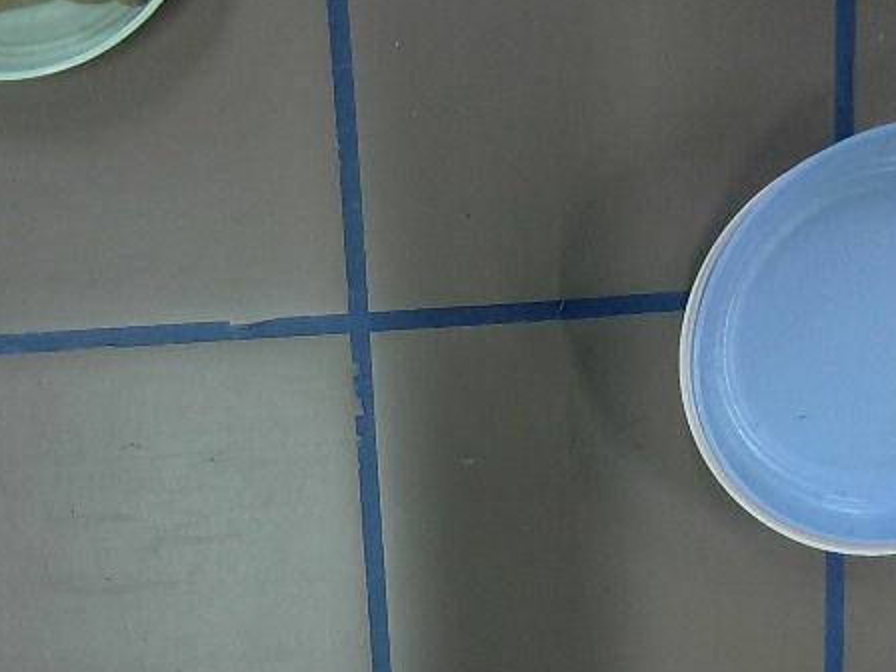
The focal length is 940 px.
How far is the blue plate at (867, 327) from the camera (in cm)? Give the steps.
True size ≈ 20.2 cm
Edges: (864, 134), (864, 552)
Size in the image = 552 - 134 = 418 px
Depth = focal length × true size / size in the image = 940 × 20.2 / 418 = 45.4 cm
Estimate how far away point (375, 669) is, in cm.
50.6
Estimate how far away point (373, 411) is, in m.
0.478
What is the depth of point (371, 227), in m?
0.461
